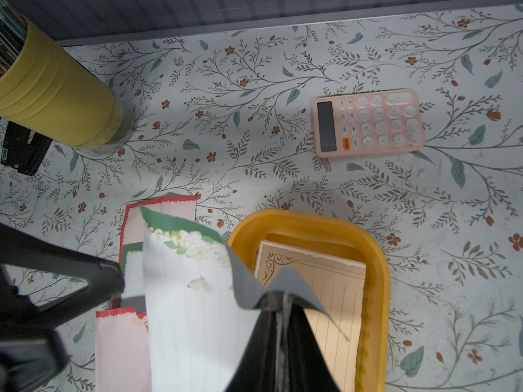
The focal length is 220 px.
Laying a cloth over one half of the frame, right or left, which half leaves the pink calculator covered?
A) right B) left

A

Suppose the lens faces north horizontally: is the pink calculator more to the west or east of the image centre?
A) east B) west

A

